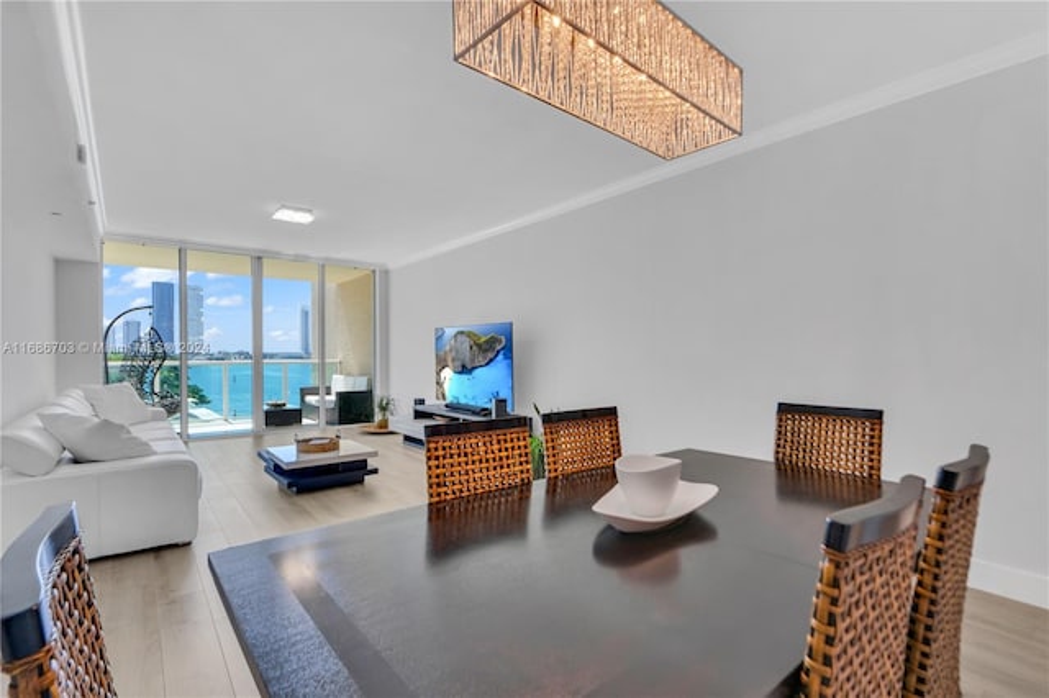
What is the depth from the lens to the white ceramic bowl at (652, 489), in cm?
119.9
